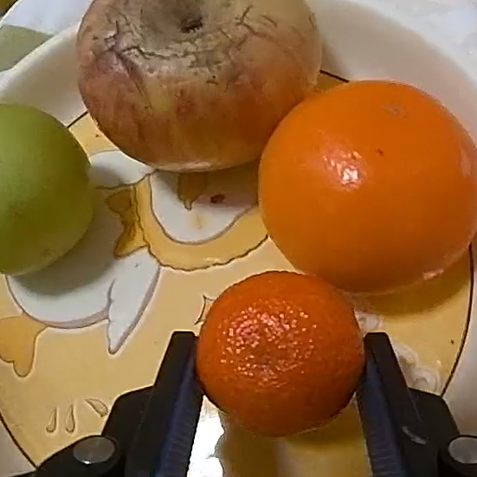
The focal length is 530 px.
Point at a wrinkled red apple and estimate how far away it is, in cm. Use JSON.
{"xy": [197, 54], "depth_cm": 12.9}
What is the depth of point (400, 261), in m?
0.122
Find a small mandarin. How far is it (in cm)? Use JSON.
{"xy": [280, 353], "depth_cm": 10.2}
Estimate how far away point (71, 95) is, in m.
0.191
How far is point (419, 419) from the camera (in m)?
0.086
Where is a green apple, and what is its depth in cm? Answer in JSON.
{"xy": [11, 189], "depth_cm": 13.2}
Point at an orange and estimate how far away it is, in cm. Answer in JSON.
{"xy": [370, 184], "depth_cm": 12.0}
